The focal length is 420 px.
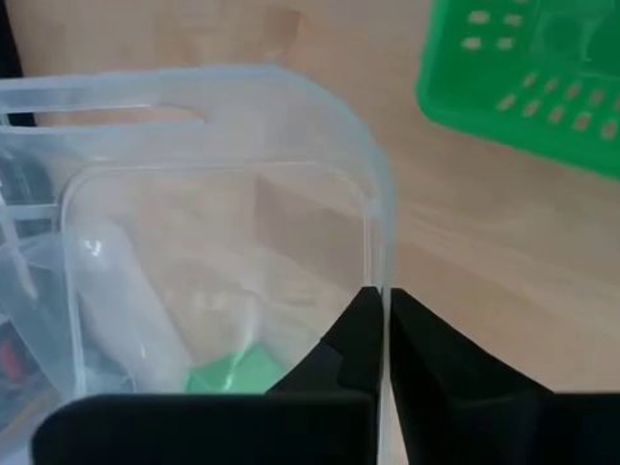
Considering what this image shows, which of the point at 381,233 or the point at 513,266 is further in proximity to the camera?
the point at 381,233

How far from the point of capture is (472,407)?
50 millimetres

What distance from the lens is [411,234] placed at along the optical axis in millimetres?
207

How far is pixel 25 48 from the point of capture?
379 mm

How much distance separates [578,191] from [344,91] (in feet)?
0.37

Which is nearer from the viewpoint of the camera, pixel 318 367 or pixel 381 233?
pixel 318 367

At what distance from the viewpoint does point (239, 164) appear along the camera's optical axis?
10.34 inches

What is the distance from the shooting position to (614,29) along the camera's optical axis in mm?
126

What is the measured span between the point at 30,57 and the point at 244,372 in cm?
32.2

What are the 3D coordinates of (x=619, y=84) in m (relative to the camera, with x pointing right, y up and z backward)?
(0.102, 0.049, -0.128)

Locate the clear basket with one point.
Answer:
[193,233]

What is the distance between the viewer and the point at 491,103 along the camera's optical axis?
11.4 cm

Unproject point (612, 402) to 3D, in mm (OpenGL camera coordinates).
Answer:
(25, -14, -32)

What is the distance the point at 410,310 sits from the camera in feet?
0.28

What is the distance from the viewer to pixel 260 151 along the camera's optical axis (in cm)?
24.9

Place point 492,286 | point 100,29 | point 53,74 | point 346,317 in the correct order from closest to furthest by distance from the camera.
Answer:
1. point 346,317
2. point 492,286
3. point 100,29
4. point 53,74

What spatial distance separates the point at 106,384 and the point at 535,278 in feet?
1.40

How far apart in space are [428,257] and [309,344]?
12.3 cm
